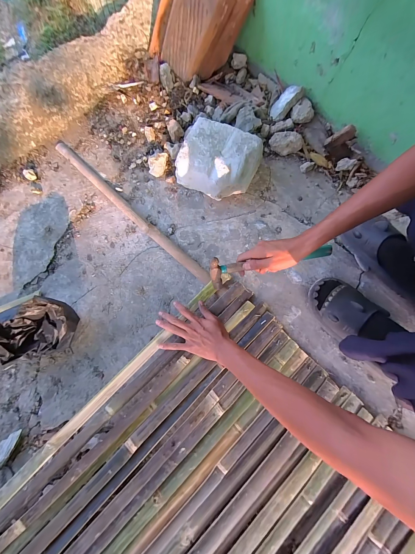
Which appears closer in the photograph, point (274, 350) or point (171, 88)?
point (274, 350)

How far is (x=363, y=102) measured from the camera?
0.63 m

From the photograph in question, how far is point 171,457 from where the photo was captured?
0.46m

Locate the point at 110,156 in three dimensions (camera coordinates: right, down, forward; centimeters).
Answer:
(-35.4, -44.1, 78.4)

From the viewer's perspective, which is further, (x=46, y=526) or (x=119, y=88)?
(x=119, y=88)

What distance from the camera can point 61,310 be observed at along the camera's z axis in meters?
0.51

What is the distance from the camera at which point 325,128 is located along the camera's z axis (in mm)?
727

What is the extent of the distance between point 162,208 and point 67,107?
55.3 cm

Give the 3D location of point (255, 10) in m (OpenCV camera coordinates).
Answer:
(0.151, -0.841, 0.677)

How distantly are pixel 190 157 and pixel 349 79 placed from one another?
0.50m

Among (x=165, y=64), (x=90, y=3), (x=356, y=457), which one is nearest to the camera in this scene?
(x=356, y=457)

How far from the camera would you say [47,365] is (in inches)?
22.53

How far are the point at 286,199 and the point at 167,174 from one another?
1.352ft

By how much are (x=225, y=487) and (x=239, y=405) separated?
0.508 feet

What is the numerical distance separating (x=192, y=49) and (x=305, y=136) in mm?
497

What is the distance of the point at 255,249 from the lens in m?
0.47

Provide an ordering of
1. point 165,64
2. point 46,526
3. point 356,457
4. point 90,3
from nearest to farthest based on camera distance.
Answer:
point 356,457 < point 46,526 < point 165,64 < point 90,3

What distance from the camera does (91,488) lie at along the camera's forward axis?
44.2 centimetres

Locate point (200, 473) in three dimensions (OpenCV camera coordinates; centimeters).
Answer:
(-1.6, 41.9, 45.9)

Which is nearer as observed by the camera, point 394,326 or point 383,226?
point 394,326

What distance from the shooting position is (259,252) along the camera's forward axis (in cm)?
46.4

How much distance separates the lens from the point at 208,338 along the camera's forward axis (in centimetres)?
50.3

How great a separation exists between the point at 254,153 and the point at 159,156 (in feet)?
1.01
